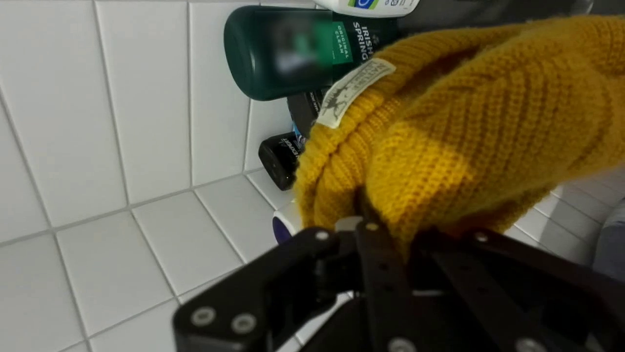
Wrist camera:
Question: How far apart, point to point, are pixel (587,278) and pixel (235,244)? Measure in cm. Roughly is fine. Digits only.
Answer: 36

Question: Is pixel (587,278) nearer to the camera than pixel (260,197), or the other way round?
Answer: pixel (587,278)

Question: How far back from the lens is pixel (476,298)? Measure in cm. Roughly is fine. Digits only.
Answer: 9

